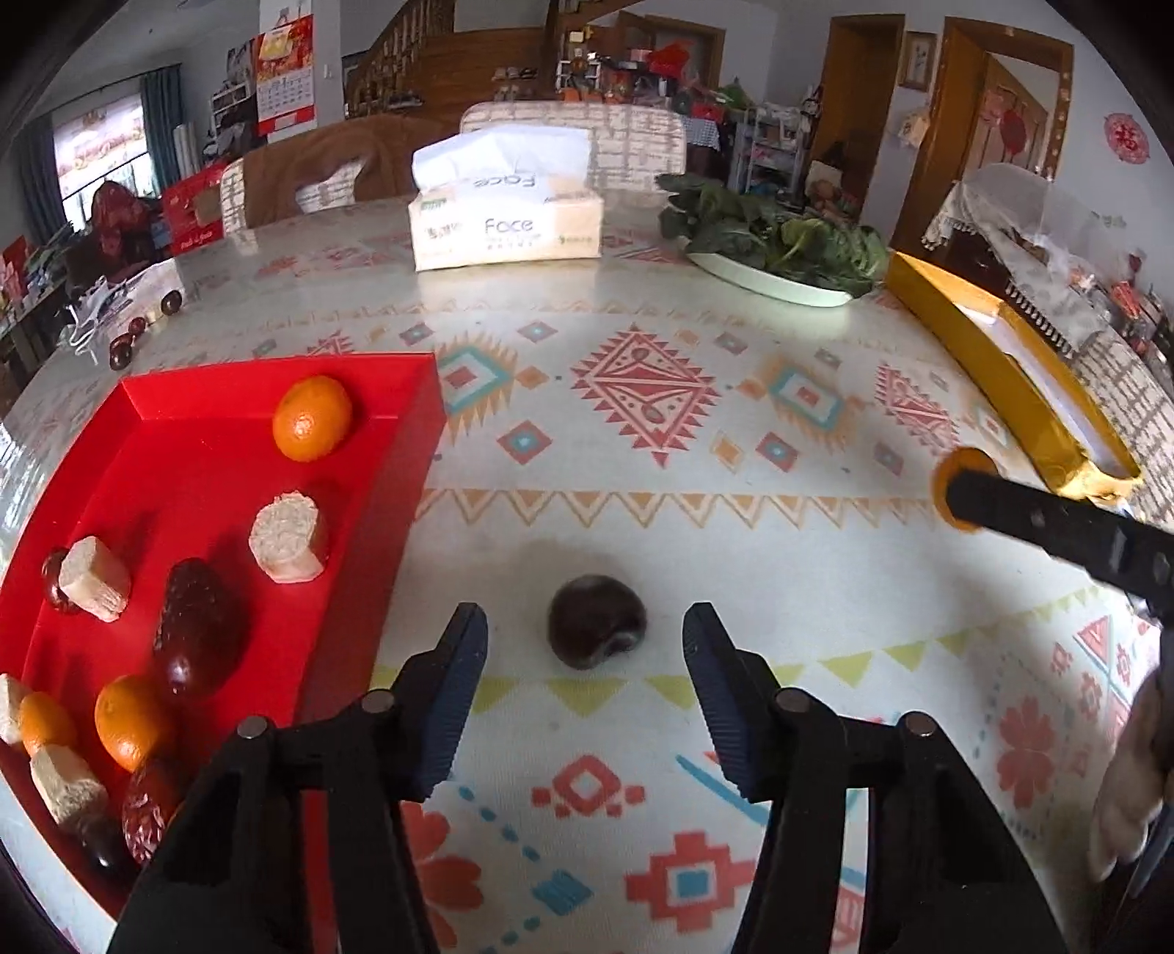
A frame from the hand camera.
- Suppose the robot's fingers can barely span the tissue box at pixel x=523, y=216. Would they span the glossy dark fruit at pixel x=596, y=617?
1. yes
2. no
- 1
- Would denying that the orange at pixel x=312, y=419 is to the left of the glossy dark fruit at pixel x=596, y=617 be a mistake?
1. no
2. yes
- 2
- Which one, the glossy dark fruit at pixel x=596, y=617 or the orange at pixel x=312, y=419, is not the leftmost of the two?
1. the orange
2. the glossy dark fruit
- 2
- If rows were numbered upward starting from the bottom edge, which of the glossy dark fruit at pixel x=596, y=617 or the orange at pixel x=312, y=419 would be in a higher-numbered row?
1. the glossy dark fruit
2. the orange
- 2
